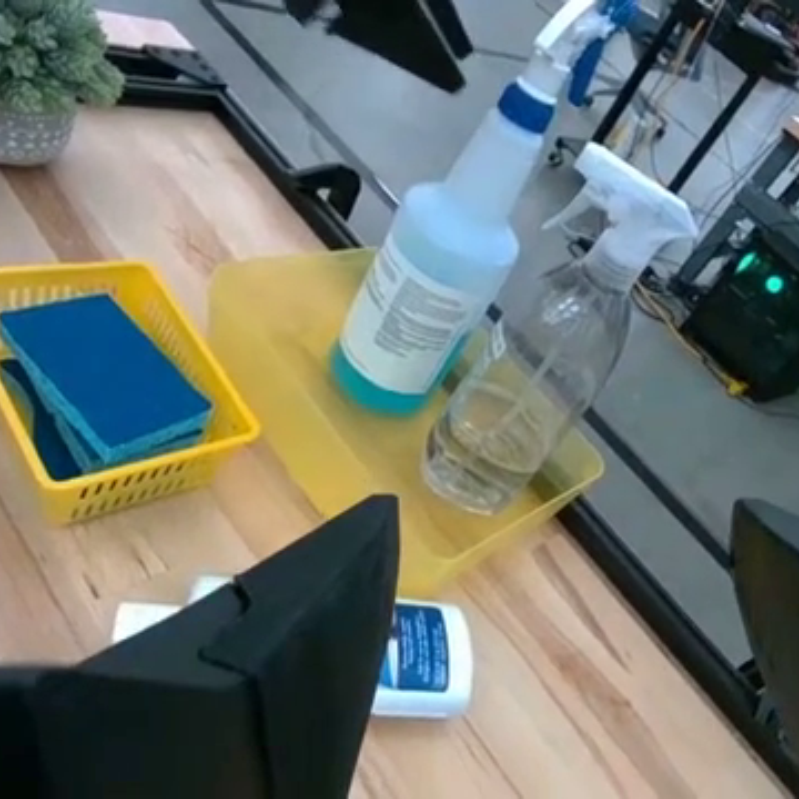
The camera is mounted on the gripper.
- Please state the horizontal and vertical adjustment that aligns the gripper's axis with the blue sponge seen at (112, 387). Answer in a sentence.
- The gripper should go 220 mm to the left and 72 mm down.
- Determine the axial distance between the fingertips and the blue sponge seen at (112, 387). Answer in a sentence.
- Along where the gripper points, the separation between its tips and the blue sponge seen at (112, 387) is 270 mm.
